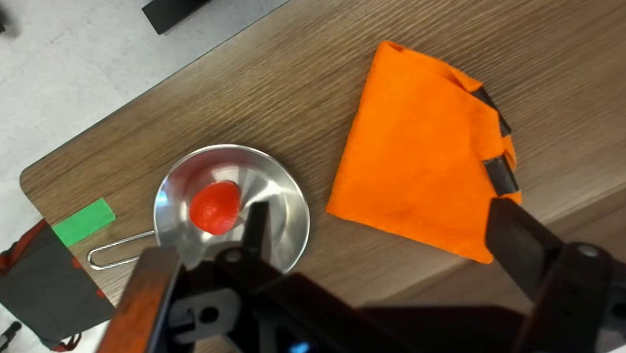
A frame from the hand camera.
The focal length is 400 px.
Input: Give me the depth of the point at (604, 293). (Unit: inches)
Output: 3.6in.
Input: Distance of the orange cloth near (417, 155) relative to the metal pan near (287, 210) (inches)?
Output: 5.1in.
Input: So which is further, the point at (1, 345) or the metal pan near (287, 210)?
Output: The point at (1, 345).
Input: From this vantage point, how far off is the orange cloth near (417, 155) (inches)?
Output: 14.2in.
